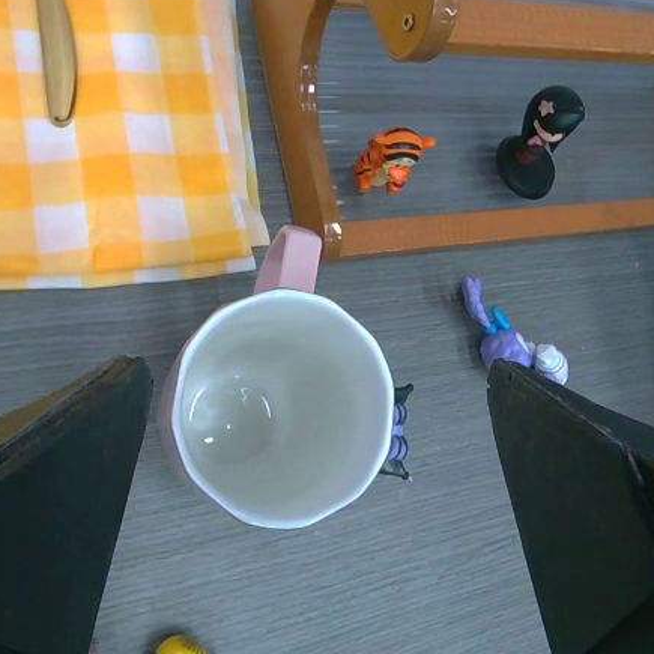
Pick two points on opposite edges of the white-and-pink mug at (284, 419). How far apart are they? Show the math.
Actual size: about 8.0 cm
Edges: (222, 307), (336, 512)
Size in the image = sqrt((336 - 222)^2 + (512 - 307)^2) = 235 px
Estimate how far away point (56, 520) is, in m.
0.10
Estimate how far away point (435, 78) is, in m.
0.41
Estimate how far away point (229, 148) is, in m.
0.34
